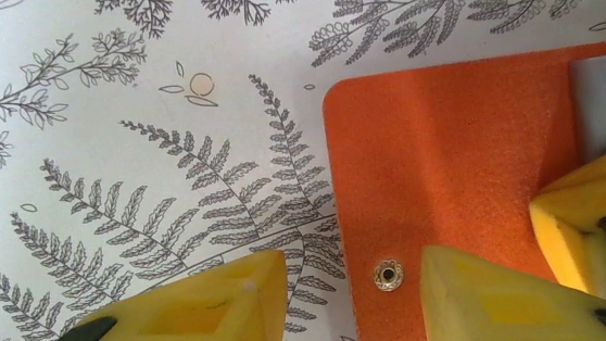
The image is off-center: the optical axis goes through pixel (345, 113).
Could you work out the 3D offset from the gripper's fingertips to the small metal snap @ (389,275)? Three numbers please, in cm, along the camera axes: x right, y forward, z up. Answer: (1.0, 2.0, -0.9)
